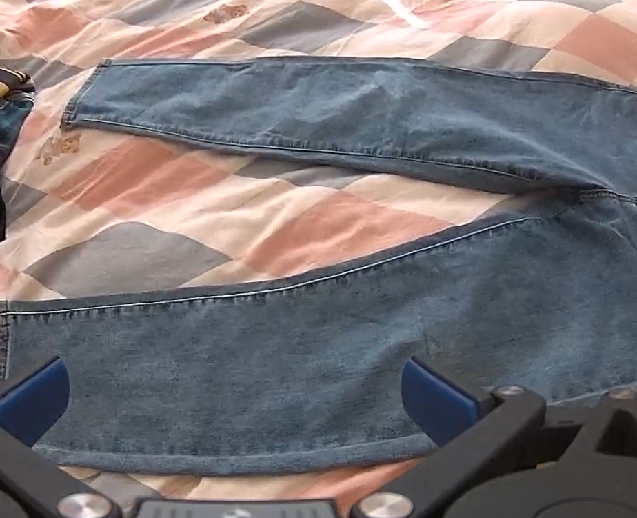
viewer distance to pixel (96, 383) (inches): 17.0
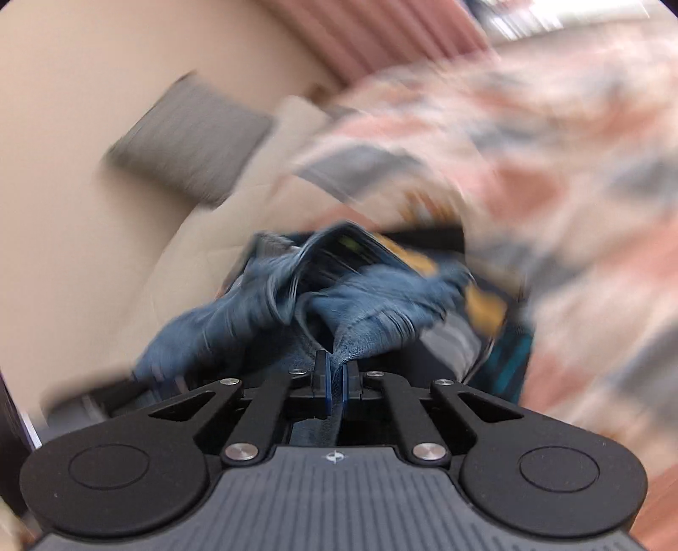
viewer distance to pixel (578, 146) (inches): 12.6
